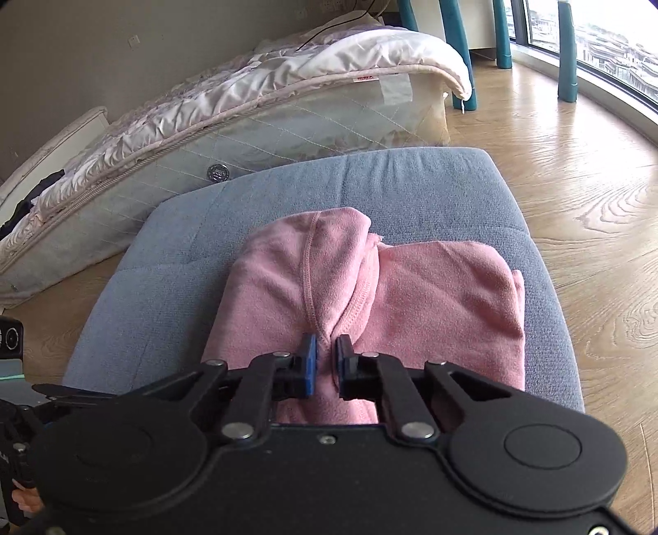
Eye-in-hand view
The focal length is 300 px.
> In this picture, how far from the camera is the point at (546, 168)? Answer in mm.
around 422 mm
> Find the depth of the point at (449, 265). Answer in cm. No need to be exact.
around 18 cm
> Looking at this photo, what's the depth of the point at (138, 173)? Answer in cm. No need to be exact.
around 51 cm
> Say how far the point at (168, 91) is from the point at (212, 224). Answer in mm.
around 1853 mm
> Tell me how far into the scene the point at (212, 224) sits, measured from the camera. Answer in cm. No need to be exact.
around 37 cm
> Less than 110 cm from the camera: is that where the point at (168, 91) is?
no
